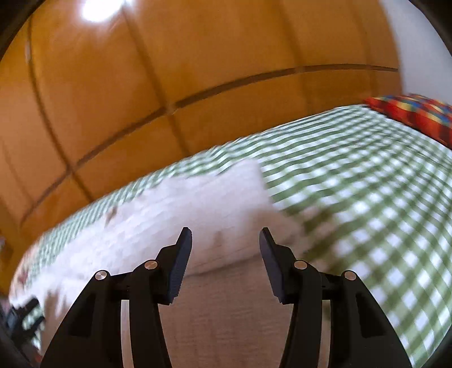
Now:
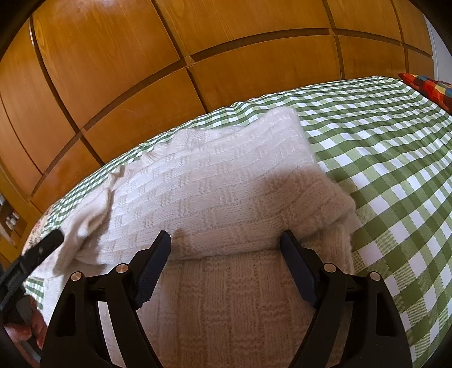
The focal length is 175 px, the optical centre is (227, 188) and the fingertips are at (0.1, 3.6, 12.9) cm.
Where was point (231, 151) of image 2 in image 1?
[207, 197]
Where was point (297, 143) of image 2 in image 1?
[256, 190]
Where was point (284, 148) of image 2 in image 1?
[245, 195]
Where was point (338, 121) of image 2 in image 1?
[297, 162]
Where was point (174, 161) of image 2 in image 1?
[163, 205]
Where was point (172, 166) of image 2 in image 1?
[161, 210]
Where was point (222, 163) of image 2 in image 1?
[200, 207]
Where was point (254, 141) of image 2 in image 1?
[225, 189]
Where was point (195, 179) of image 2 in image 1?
[180, 221]
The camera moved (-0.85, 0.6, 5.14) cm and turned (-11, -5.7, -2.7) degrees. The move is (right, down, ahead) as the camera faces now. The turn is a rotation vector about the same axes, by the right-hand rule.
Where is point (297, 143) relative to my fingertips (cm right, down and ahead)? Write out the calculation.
Same point in image 1: (256, 190)
Lens distortion: too large to triangulate
Estimated depth ≈ 13.9 cm
Right of the camera ≈ 6.0 cm
Down from the camera ≈ -3.9 cm
From the fingertips = (right, down, depth) − fingertips = (6.0, -3.9, 13.9) − (0.1, 3.6, 12.9) = (5.9, -7.5, 1.0) cm
Between the fingers? no
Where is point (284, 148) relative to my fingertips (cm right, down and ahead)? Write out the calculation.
Same point in image 1: (245, 195)
Lens distortion: too large to triangulate
Estimated depth ≈ 14.3 cm
Right of the camera ≈ 5.0 cm
Down from the camera ≈ -3.5 cm
From the fingertips = (right, down, depth) − fingertips = (5.0, -3.5, 14.3) − (0.1, 3.6, 12.9) = (4.9, -7.1, 1.4) cm
Between the fingers? no
